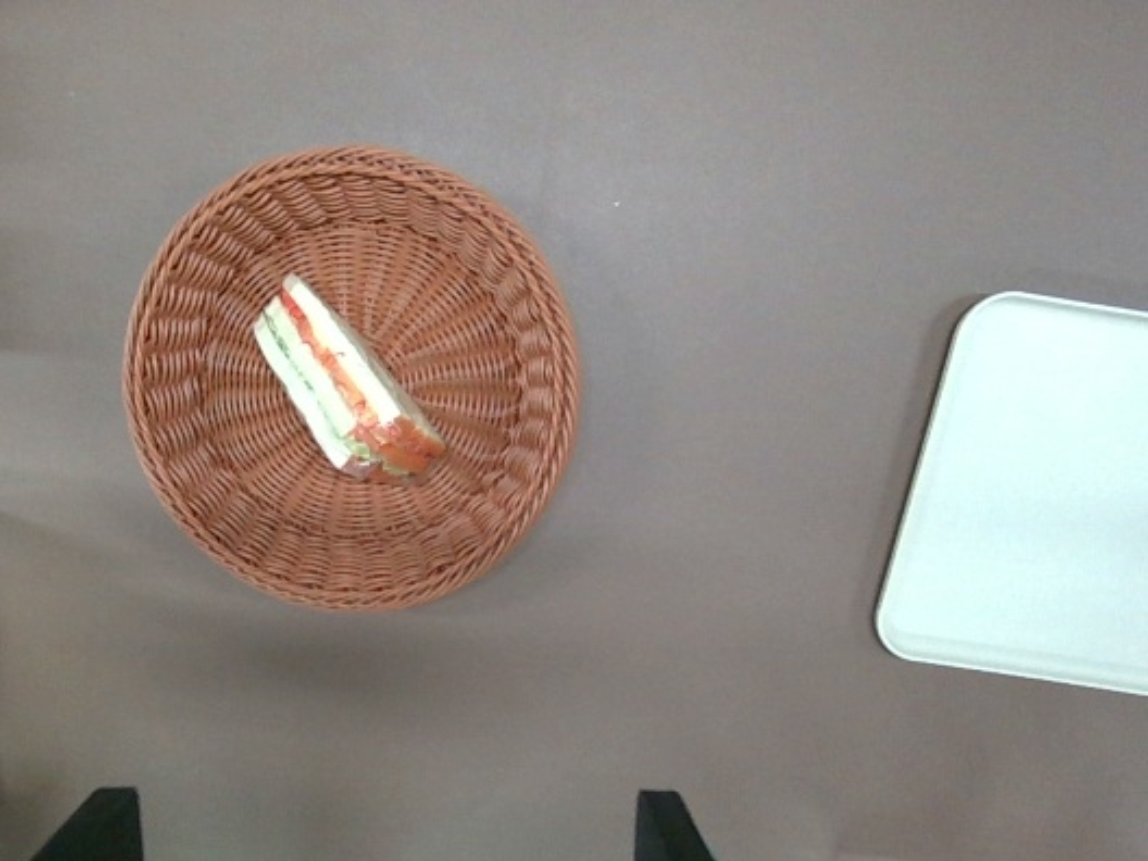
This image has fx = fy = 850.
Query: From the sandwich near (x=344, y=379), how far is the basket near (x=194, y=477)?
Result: 0.153 m
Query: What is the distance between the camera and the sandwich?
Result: 0.486 m
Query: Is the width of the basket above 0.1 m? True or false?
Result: true
